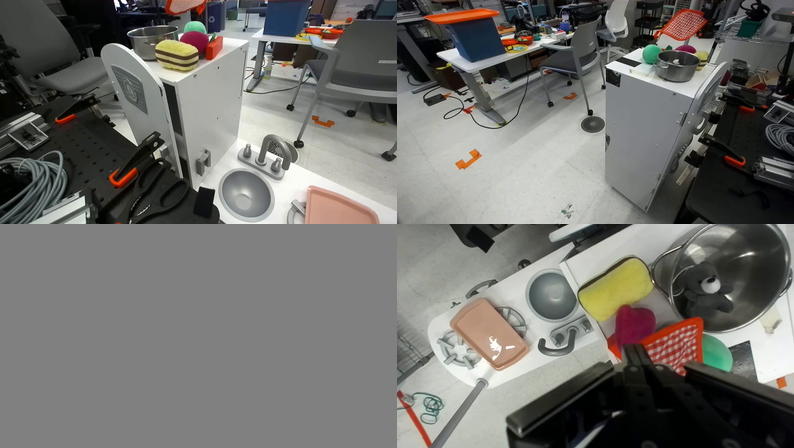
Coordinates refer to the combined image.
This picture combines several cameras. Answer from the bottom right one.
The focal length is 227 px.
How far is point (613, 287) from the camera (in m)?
0.248
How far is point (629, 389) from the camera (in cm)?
10.0
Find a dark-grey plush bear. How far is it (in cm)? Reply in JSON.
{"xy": [707, 291], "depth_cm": 25.7}
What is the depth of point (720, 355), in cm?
27.6
